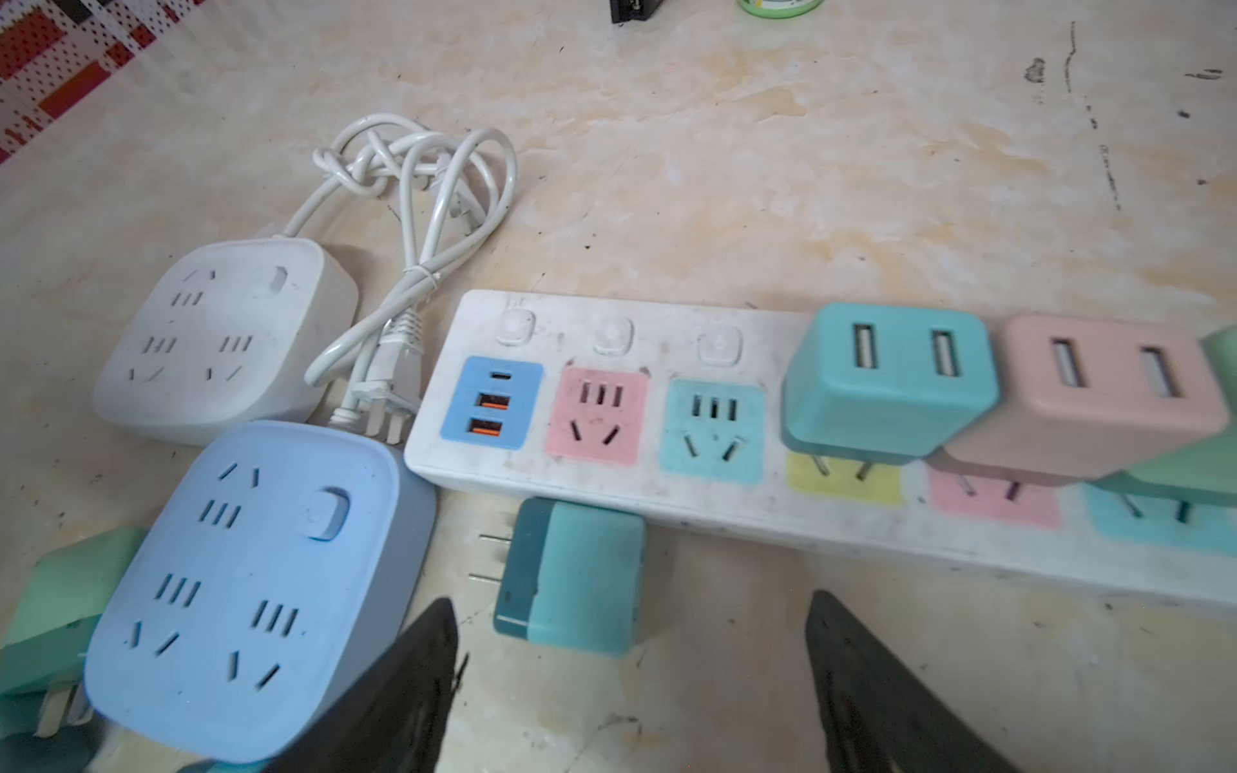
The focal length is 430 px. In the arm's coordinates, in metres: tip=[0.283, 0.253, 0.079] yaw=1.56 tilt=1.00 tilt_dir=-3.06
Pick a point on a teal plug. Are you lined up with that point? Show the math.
Teal plug: pixel (569, 575)
Going straight down, the gripper lands at: (649, 631)
Offset right in the picture: about -0.023 m
Offset up in the picture: about 0.014 m
Picture right, in the arm's axes = (cos(yaw), sin(yaw)) = (cos(1.56), sin(1.56)) = (0.011, 1.000)
Picture up, in the arm's axes = (-sin(yaw), cos(yaw)) = (-1.000, 0.011)
Move = offset right * picture right + offset up * picture up = -0.023 * (0.011, 1.000) + 0.014 * (-1.000, 0.011) = (-0.014, -0.023) m
Goal = tip + move = (0.283, 0.253) + (-0.014, -0.023) = (0.269, 0.230) m
Length of the move = sqrt((-0.014)^2 + (-0.023)^2) = 0.027 m
Lined up (within 0.02 m)? 0.027 >= 0.02, so no
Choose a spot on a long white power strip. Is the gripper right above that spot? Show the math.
Long white power strip: pixel (603, 498)
Going straight down, the gripper lands at: (649, 631)
Offset right in the picture: about -0.011 m
Offset up in the picture: about 0.036 m
Picture right, in the arm's axes = (cos(yaw), sin(yaw)) = (cos(1.56), sin(1.56)) = (0.011, 1.000)
Picture up, in the arm's axes = (-sin(yaw), cos(yaw)) = (-1.000, 0.011)
Move = offset right * picture right + offset up * picture up = -0.011 * (0.011, 1.000) + 0.036 * (-1.000, 0.011) = (-0.036, -0.011) m
Goal = tip + move = (0.283, 0.253) + (-0.036, -0.011) = (0.247, 0.242) m
Length of the move = sqrt((-0.036)^2 + (-0.011)^2) = 0.038 m
Lined up (within 0.02 m)? 0.038 >= 0.02, so no
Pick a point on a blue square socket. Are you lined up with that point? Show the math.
Blue square socket: pixel (260, 588)
Going straight down, the gripper lands at: (649, 631)
Offset right in the picture: about -0.131 m
Offset up in the picture: about 0.012 m
Picture right, in the arm's axes = (cos(yaw), sin(yaw)) = (cos(1.56), sin(1.56)) = (0.011, 1.000)
Picture up, in the arm's axes = (-sin(yaw), cos(yaw)) = (-1.000, 0.011)
Move = offset right * picture right + offset up * picture up = -0.131 * (0.011, 1.000) + 0.012 * (-1.000, 0.011) = (-0.013, -0.131) m
Goal = tip + move = (0.283, 0.253) + (-0.013, -0.131) = (0.270, 0.122) m
Length of the move = sqrt((-0.013)^2 + (-0.131)^2) = 0.132 m
Lined up (within 0.02 m)? 0.132 >= 0.02, so no
